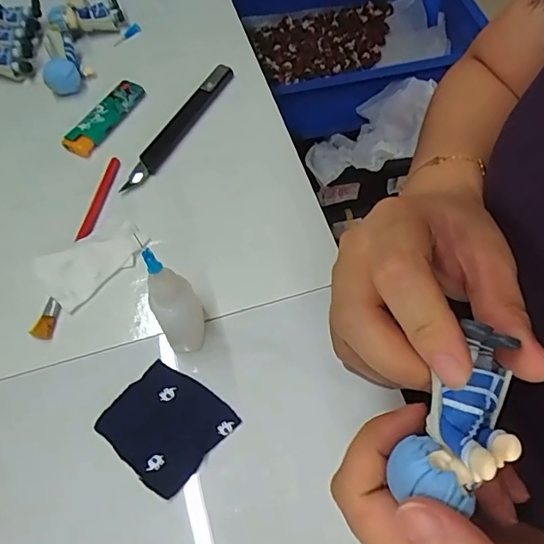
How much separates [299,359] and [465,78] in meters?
0.228

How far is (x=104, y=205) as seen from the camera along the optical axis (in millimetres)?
350

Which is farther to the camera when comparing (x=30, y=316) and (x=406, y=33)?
(x=406, y=33)

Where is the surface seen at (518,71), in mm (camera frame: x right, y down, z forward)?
(151, -122, 297)

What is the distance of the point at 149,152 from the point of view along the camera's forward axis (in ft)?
1.216

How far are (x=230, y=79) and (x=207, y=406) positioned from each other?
27.6 cm

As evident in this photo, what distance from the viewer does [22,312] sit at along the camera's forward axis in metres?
0.315

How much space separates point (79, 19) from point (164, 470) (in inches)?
15.32

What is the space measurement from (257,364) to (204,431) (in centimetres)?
4.9

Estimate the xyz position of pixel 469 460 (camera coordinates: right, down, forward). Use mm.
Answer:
(56, 54, 140)

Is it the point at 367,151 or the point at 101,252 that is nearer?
the point at 101,252

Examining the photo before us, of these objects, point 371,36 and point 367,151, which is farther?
point 371,36

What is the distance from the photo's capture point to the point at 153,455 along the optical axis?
270 millimetres

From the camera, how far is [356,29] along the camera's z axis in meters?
1.087

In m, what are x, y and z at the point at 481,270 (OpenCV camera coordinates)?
(0.079, -0.001, 0.185)

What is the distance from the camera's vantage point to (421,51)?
1043 mm

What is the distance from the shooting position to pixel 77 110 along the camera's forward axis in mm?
414

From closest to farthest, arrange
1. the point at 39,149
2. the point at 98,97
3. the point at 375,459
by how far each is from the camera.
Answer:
the point at 375,459, the point at 39,149, the point at 98,97

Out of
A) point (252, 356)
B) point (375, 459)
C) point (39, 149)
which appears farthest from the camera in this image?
point (39, 149)

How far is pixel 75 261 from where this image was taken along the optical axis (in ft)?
1.059

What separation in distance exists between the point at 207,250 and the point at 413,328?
223mm

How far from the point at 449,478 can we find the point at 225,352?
0.176 m

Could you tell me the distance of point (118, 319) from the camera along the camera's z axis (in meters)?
0.313
